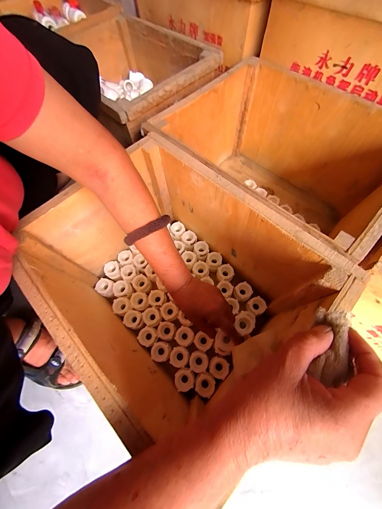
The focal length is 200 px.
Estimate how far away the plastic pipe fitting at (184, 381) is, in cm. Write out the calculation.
Opposite edges: (184, 368), (184, 392)
Actual size: about 4.8 cm
Apparent size = 392 - 368 = 24 px
Distance from the camera = focal length * actual size / apparent size = 200 * 4.8 / 24 = 40.0 cm
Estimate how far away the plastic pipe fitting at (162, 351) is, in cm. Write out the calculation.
Opposite edges: (160, 340), (160, 362)
Actual size: about 4.6 cm
Apparent size = 362 - 340 = 22 px
Distance from the camera = focal length * actual size / apparent size = 200 * 4.6 / 22 = 41.8 cm
